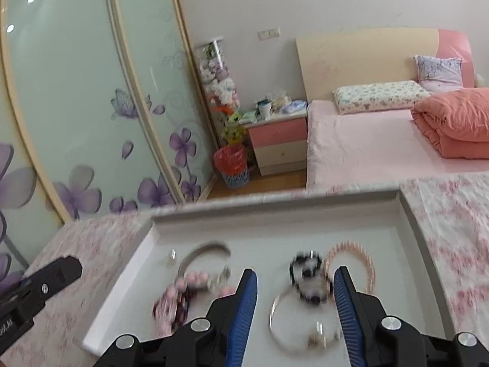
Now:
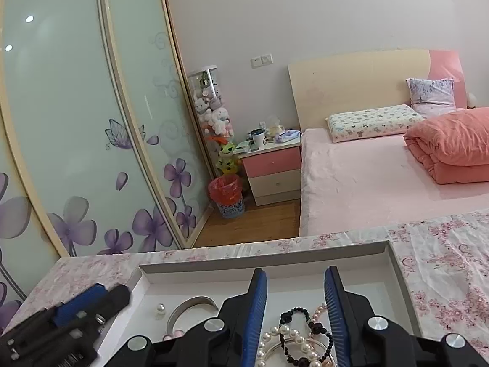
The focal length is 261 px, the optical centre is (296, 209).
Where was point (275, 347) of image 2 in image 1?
[286, 290]
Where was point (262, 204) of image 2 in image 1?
[267, 174]
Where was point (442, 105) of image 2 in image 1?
[450, 83]
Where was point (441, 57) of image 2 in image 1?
[450, 36]
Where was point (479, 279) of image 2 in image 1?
[486, 231]
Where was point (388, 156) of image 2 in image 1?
[394, 129]
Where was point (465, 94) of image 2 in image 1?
[473, 74]
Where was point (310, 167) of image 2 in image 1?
[316, 137]
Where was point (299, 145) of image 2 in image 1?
[305, 116]
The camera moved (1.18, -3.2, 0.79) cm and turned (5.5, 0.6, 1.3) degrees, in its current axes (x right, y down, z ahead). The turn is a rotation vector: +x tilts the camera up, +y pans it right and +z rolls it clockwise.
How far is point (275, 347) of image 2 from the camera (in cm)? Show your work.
Same point in image 1: (286, 290)
Lens distortion: too large to triangulate
Estimated depth: about 20.8 cm
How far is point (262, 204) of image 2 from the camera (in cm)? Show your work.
Same point in image 1: (267, 174)
Lens distortion: small
Without the rotation = (267, 174) rotated by (-5.5, -0.6, -1.3) degrees = (264, 200)
Shift in y = 200 - 204 = -4 px, too small to triangulate
Estimated depth: about 204.7 cm
